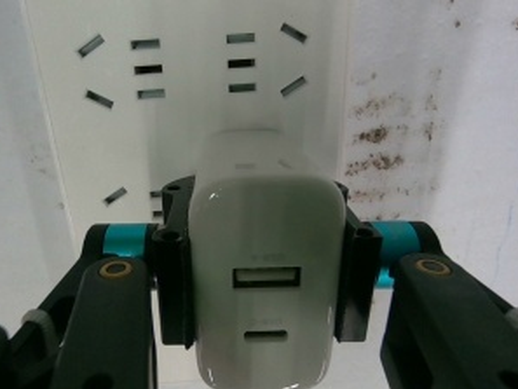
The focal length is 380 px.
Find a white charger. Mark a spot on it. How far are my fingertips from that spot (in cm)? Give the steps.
Where the fingertips would meet: pixel (244, 231), depth ≈ 11.2 cm
White charger: pixel (267, 206), depth ≈ 7.6 cm
Ahead = object depth - fingertip depth = 7.6 - 11.2 = -3.6 cm
Right of the fingertips ≈ 0.2 cm
Down from the fingertips ≈ -0.7 cm
Distance = sqrt(ahead^2 + right^2 + down^2) = sqrt((-3.6)^2 + 0.2^2 + (-0.7)^2) = 3.7 cm
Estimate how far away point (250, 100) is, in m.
0.106
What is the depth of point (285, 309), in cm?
8.4
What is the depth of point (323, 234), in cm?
7.9
